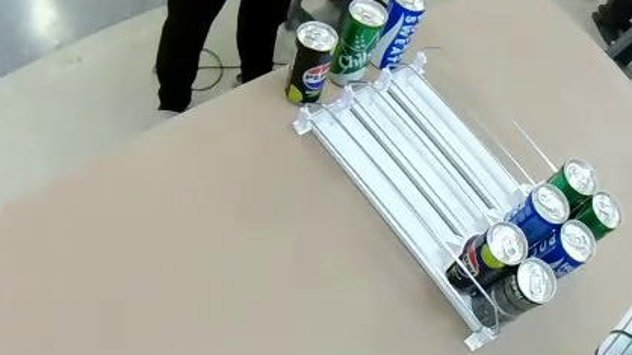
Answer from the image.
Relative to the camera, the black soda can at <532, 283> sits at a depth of 56 cm.
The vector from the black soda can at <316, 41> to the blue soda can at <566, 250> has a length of 39 cm.
